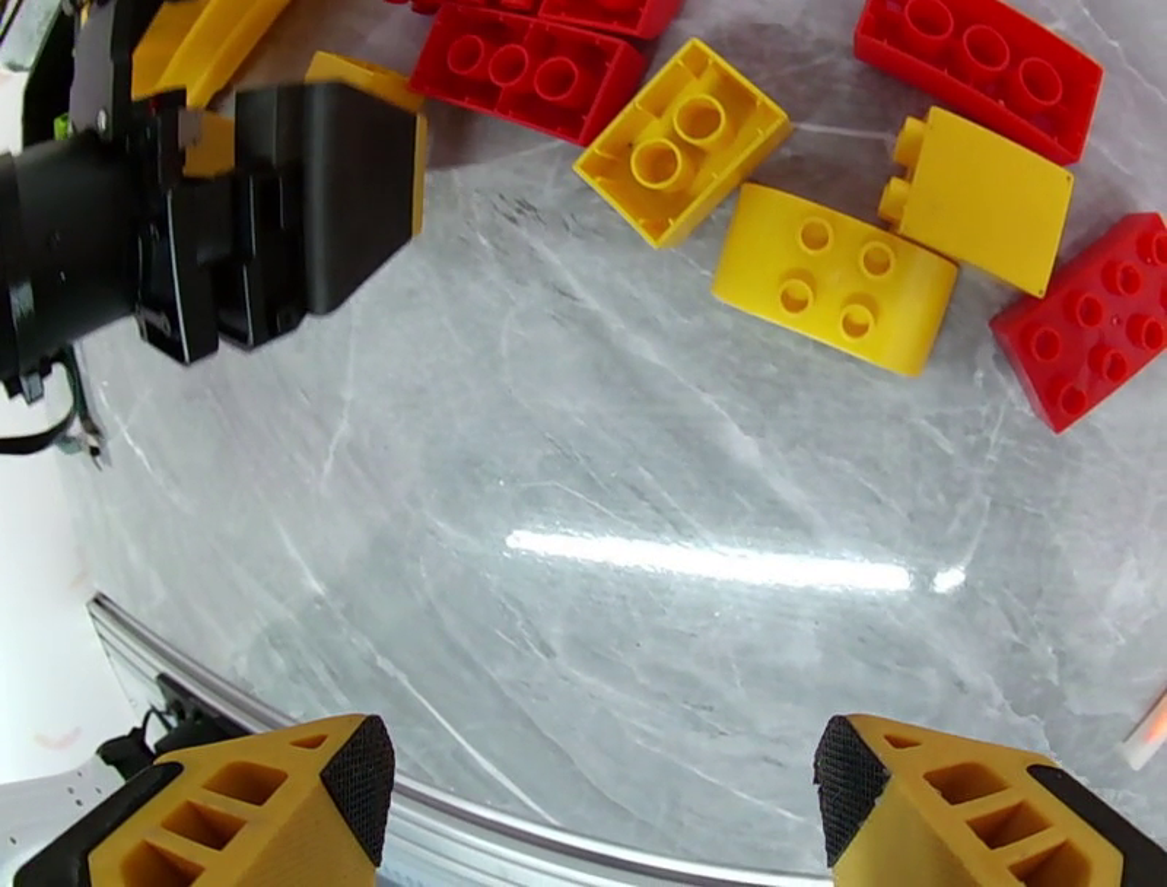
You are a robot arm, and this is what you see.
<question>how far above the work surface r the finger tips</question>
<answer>105 mm</answer>
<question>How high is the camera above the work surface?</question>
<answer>171 mm</answer>
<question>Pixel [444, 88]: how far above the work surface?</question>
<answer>20 mm</answer>
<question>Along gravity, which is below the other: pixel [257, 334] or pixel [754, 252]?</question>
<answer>pixel [754, 252]</answer>
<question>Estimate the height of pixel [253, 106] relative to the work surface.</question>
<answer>82 mm</answer>
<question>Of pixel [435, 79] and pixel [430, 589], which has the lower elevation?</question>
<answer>pixel [430, 589]</answer>
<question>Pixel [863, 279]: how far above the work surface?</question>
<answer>19 mm</answer>
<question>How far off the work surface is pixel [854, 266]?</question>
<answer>19 mm</answer>
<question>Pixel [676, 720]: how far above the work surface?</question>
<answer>0 mm</answer>
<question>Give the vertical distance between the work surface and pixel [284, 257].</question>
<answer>70 mm</answer>
